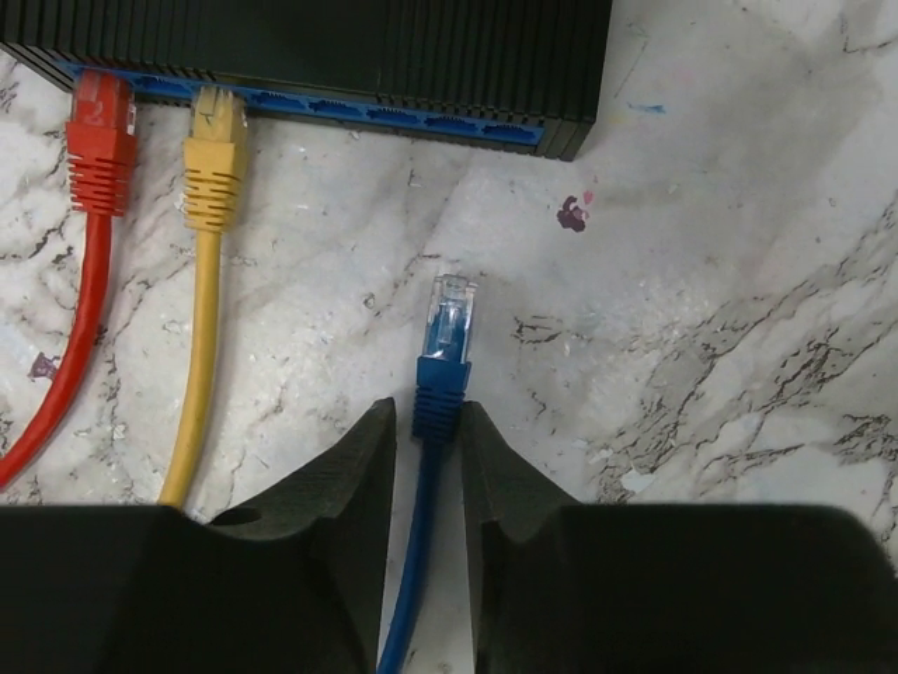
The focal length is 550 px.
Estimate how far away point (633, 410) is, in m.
0.154
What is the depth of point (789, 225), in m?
0.153
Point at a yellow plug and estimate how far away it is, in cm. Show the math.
Location: (216, 143)
Edge pixels: (215, 87), (215, 232)
Size in pixels = 232 - 87 = 145 px
Actual size ≈ 3.4 cm
Distance from the camera = focal length * actual size / size in pixels = 550 * 3.4 / 145 = 12.9 cm
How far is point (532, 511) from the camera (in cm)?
7.6
